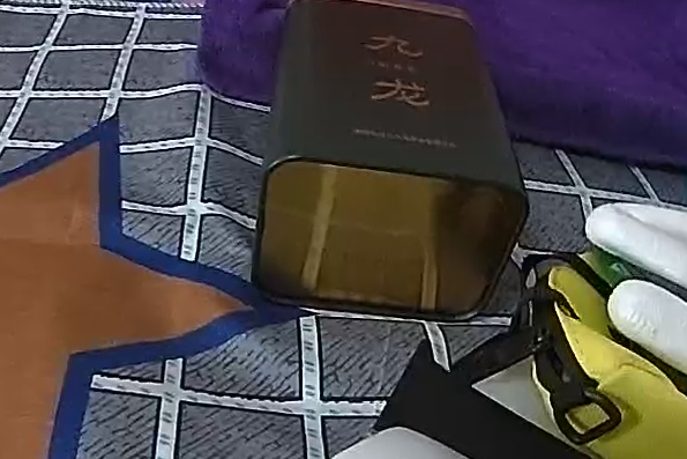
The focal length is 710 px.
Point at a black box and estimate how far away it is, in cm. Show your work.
Pixel: (393, 194)
Edge pixels: (271, 139), (517, 168)
Apparent size = √((517 - 271)² + (168 - 139)²) = 248 px
True size ≈ 7.3 cm
Distance from the camera = focal length × true size / apparent size = 710 × 7.3 / 248 = 20.9 cm
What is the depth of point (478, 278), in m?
0.228
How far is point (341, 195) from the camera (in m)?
0.203
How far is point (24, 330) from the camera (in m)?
0.211
